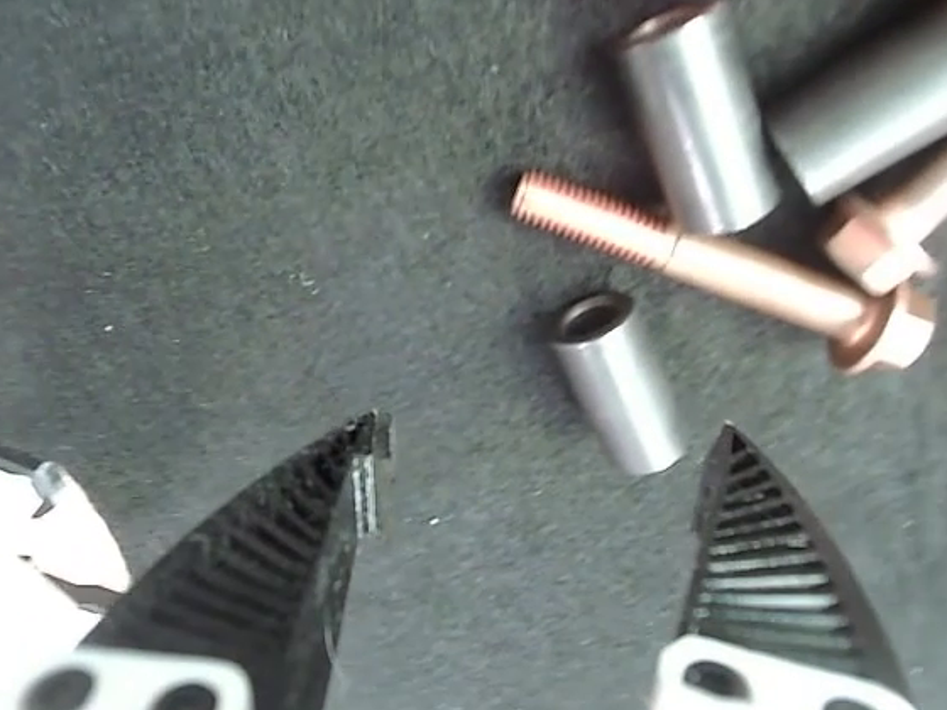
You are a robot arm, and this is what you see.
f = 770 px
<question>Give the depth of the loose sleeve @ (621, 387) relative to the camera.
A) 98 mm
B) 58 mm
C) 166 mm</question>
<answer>C)</answer>
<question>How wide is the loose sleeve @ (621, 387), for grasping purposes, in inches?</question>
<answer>0.7 in.</answer>
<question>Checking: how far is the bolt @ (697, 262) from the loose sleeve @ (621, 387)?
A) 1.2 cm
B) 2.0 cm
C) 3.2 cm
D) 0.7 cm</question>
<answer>C)</answer>
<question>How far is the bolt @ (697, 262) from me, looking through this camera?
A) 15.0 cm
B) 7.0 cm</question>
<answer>A)</answer>
